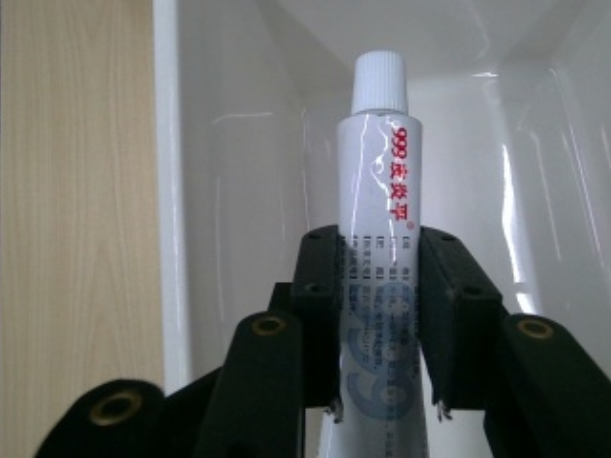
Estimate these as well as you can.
Q1. How do the point at (457, 29) and the white tube seen at (380, 201) compare, which is closer to the camera?
A1. the white tube seen at (380, 201)

Q2. Which is closer: the point at (4, 182), the point at (273, 329)?
A2. the point at (273, 329)

Q3. Which of these two is further from the camera: the point at (359, 157), the point at (126, 340)?
A3. the point at (126, 340)

Q4. From this vantage point, how far off is the point at (60, 105)? Give it in inches.
A4. 11.2 in

Q5. What is the distance between the camera and the point at (2, 199)? Give it in inches.
A5. 11.1 in

Q6. what's the real distance the point at (2, 199) to the white tube seen at (380, 201)
Give it in inches.
A6. 11.1 in

